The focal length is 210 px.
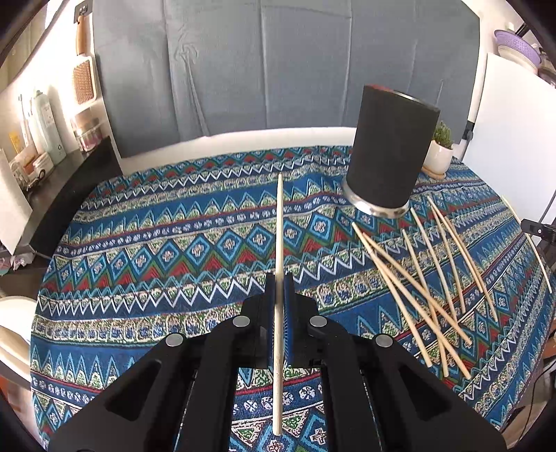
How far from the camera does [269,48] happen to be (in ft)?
1.083

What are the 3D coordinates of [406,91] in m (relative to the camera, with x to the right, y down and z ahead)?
(0.362, -0.381, 0.432)

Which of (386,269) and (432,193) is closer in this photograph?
(386,269)

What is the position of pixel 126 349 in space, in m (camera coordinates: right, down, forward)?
(-0.143, 0.115, 0.140)

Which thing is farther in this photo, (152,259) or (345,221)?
(345,221)

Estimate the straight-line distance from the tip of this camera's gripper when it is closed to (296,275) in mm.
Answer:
83

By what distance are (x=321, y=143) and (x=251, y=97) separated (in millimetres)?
215

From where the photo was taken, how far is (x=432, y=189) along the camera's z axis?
338 mm

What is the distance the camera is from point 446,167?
1.152 ft

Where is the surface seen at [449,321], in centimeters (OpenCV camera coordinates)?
(18.4, 10.1, 15.8)

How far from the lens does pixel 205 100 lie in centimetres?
39.0

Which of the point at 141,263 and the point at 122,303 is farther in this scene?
the point at 141,263

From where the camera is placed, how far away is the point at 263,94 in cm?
40.9

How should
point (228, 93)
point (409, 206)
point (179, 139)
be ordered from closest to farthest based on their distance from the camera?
point (409, 206)
point (228, 93)
point (179, 139)

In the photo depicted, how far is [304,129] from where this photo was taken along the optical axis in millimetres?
491

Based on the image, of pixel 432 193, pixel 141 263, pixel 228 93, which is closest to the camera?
pixel 141 263

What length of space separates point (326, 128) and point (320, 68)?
161mm

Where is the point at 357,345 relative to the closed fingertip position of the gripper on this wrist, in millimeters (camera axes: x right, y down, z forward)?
(29, 9, -64)

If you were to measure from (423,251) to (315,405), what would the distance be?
22.0 centimetres

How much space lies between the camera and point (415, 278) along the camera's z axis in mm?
202

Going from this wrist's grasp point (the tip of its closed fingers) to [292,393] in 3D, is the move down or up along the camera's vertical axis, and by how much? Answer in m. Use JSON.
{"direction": "down", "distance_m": 0.095}

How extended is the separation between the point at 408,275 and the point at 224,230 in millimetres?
218

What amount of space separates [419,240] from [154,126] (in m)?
0.563

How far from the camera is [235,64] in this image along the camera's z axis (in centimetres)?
34.6

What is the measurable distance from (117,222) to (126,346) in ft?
0.629

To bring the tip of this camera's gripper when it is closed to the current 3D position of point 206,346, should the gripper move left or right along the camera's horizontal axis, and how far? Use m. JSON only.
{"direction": "left", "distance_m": 0.022}

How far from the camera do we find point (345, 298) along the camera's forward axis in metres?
0.191
